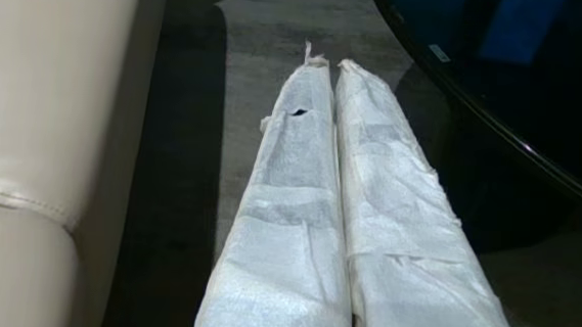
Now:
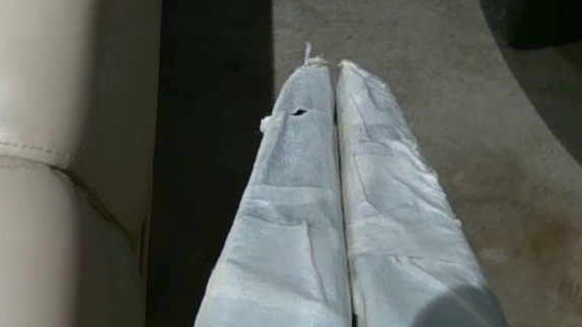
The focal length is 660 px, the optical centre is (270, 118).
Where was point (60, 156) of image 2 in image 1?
[69, 220]
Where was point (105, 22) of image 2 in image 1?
[110, 141]
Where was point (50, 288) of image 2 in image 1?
[49, 306]
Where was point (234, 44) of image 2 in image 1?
[182, 227]
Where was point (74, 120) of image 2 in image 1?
[81, 196]
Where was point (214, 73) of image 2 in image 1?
[161, 249]
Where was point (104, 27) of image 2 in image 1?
[109, 143]
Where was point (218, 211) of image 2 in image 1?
out of view
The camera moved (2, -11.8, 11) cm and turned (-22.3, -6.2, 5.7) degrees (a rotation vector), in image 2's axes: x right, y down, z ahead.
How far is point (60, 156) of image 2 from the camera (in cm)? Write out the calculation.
Match in image 1: (69, 220)
Lens distortion: small
Without the rotation = (69, 220) rotated by (22.3, 6.2, -5.7) degrees = (142, -24)
Parallax in y = -24 − 156 = -180 px
Pixels from centre = -24 − 118 = -142 px
Depth = (focal length × move down − pixels from centre × move ahead) ÷ parallax = (660 × (-11.8) − (-142) × 11) ÷ (-180) = (-7788 − (-1562)) ÷ (-180) = -6226 ÷ (-180) = 34.6 cm
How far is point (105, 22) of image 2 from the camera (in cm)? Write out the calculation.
Match in image 1: (110, 141)
Lens distortion: small
Without the rotation = (110, 141) rotated by (22.3, 6.2, -5.7) degrees = (167, -110)
Parallax in y = -110 − 22 = -132 px
Pixels from centre = -110 − 118 = -228 px
Depth = (focal length × move down − pixels from centre × move ahead) ÷ parallax = (660 × (-11.8) − (-228) × 11) ÷ (-132) = (-7788 − (-2508)) ÷ (-132) = -5280 ÷ (-132) = 40.0 cm
